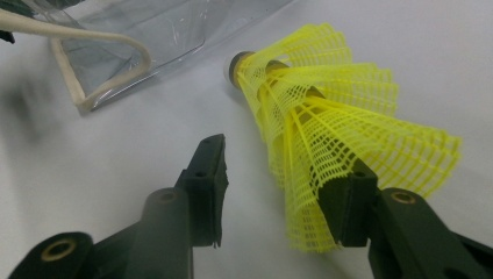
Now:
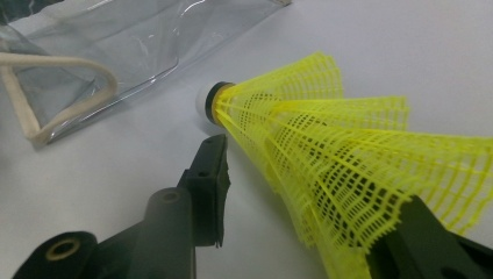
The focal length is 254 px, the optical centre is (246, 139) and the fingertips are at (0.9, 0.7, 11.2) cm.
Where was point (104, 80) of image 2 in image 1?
[139, 57]
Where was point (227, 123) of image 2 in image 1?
[244, 88]
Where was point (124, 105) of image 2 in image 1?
[156, 79]
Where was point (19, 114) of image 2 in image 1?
[69, 85]
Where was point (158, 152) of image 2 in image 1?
[184, 119]
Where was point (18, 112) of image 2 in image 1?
[68, 83]
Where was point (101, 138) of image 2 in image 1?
[136, 107]
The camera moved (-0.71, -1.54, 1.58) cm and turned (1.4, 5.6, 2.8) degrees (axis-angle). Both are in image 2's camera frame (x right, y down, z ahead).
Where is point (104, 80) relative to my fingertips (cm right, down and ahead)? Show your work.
Match in image 1: (139, 57)
Lens distortion: small
With the camera's turn undone = (139, 57) rotated by (-1.4, -5.6, -2.8) degrees = (105, 66)
Parallax in y = 66 − 80 = -14 px
Pixels from centre = 66 − 139 = -73 px
Depth = (focal length × move down − pixels from centre × move ahead) / parallax = (254 × (-1.54) − (-73) × 1.58) / (-14) = (-391.16 − (-115.34)) / (-14) = -275.82 / (-14) = 19.7 cm
Right of the camera = (x − centre x) × depth / focal length = (104 − 246) × 19.7 / 254 = -11.0 cm
Down from the camera = (y − centre y) × depth / focal length = (80 − 139) × 19.7 / 254 = -4.6 cm
From the fingertips = (right, down, depth) − fingertips = (-11.0, -4.6, 19.7) − (0.9, 0.7, 11.2) = (-11.9, -5.3, 8.5) cm
If I closed now, would that point be between the fingertips? no
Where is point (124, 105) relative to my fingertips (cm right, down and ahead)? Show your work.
Match in image 1: (156, 79)
Lens distortion: small
With the camera's turn undone = (156, 79) rotated by (-1.4, -5.6, -2.8) degrees = (125, 88)
Parallax in y = 88 − 105 = -17 px
Pixels from centre = 88 − 139 = -51 px
Depth = (focal length × move down − pixels from centre × move ahead) / parallax = (254 × (-1.54) − (-51) × 1.58) / (-17) = (-391.16 − (-80.58)) / (-17) = -310.58 / (-17) = 18.3 cm
Right of the camera = (x − centre x) × depth / focal length = (124 − 246) × 18.3 / 254 = -8.8 cm
Down from the camera = (y − centre y) × depth / focal length = (105 − 139) × 18.3 / 254 = -2.4 cm
From the fingertips = (right, down, depth) − fingertips = (-8.8, -2.4, 18.3) − (0.9, 0.7, 11.2) = (-9.7, -3.1, 7.1) cm
If I closed now, would that point be between the fingertips? no
